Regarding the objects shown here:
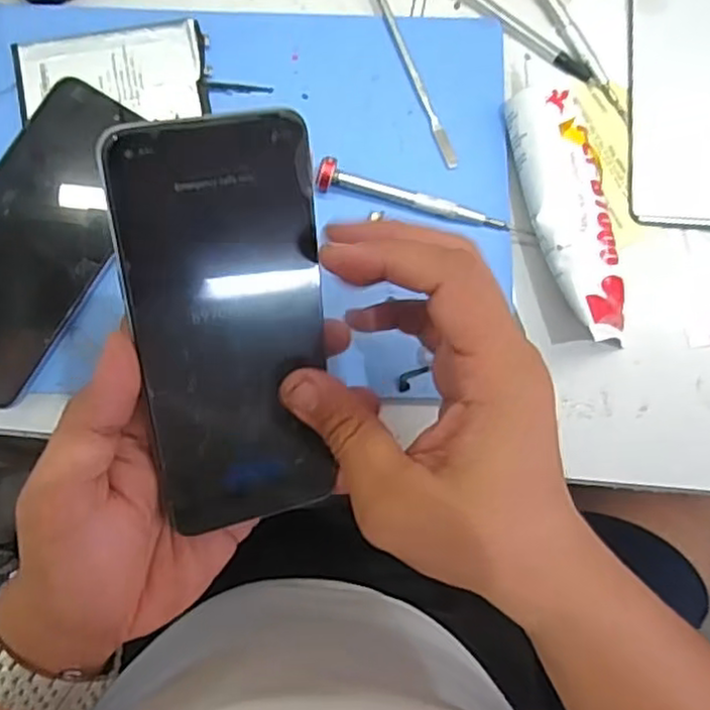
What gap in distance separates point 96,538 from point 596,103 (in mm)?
356

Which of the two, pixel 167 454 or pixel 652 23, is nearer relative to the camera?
pixel 167 454

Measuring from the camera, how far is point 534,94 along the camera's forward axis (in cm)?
37.1

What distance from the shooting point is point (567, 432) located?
0.380 metres

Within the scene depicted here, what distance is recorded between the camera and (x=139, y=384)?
0.813ft

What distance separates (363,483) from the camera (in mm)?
248

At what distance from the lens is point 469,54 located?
0.398m

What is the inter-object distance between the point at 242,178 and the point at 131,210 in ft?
0.133

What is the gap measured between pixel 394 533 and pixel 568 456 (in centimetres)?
16.7

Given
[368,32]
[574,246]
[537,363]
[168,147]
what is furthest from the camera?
[368,32]

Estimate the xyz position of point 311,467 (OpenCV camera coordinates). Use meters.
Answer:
(-0.019, 0.047, 0.290)

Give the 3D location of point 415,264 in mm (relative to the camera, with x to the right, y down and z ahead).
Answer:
(20, -31, 239)

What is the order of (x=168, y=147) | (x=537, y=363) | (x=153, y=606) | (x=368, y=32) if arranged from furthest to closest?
1. (x=368, y=32)
2. (x=153, y=606)
3. (x=537, y=363)
4. (x=168, y=147)

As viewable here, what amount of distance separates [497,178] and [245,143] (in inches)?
7.59

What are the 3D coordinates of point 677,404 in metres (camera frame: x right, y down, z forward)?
(0.172, 0.027, 0.387)

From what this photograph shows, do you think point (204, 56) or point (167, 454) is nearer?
point (167, 454)

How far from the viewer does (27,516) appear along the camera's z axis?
0.235m

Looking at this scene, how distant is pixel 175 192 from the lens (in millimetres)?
231

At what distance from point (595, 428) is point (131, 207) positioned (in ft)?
0.889

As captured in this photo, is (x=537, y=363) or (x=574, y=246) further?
(x=574, y=246)

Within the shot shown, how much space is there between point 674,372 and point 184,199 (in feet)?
0.942

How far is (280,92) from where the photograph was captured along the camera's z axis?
0.384 m

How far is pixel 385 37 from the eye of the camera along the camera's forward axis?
1.295 ft
